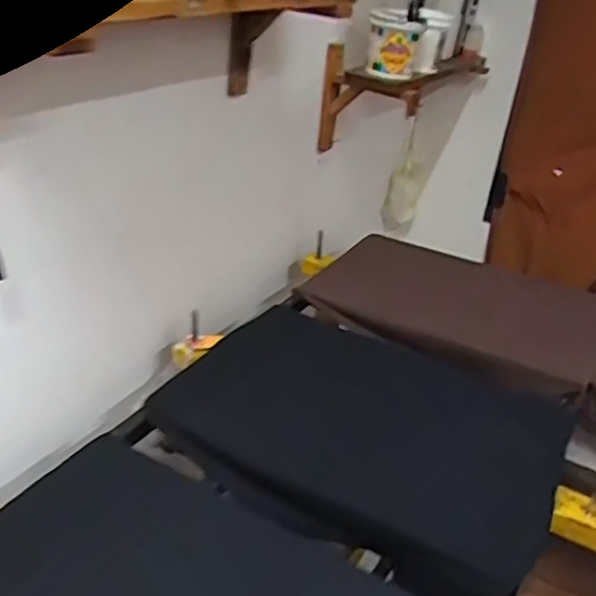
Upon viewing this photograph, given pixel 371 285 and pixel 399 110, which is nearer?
pixel 371 285

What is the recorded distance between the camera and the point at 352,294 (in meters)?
1.444

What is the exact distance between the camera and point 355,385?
1.508 metres

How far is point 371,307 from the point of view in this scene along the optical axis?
143.7 cm

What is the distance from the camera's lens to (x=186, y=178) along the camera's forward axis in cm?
122.7

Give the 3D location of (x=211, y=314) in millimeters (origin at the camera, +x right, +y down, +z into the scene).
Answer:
(-178, 35, 1320)

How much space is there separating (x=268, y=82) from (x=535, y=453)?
1003mm

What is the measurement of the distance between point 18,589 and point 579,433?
1.822m

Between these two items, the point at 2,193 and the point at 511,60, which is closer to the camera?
the point at 2,193

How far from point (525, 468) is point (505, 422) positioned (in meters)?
0.132

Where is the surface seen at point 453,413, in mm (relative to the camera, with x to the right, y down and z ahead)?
(347, 258, 1428)

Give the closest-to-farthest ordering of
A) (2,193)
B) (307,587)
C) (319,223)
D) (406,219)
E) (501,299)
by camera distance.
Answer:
1. (307,587)
2. (2,193)
3. (501,299)
4. (319,223)
5. (406,219)

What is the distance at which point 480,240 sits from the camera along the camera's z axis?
2010 mm

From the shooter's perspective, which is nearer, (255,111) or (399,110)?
(255,111)

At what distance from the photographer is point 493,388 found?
1.414 metres

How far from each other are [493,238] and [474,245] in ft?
0.201

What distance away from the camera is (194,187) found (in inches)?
49.31

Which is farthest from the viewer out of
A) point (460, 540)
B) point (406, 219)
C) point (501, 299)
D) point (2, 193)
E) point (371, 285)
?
point (406, 219)

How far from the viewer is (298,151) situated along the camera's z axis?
1.534 meters

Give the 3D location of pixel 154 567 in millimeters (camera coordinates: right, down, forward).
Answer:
(-161, 301, 713)

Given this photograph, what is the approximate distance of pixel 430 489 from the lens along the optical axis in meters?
1.590

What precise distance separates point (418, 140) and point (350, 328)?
2.635ft

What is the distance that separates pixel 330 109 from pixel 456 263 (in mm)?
467
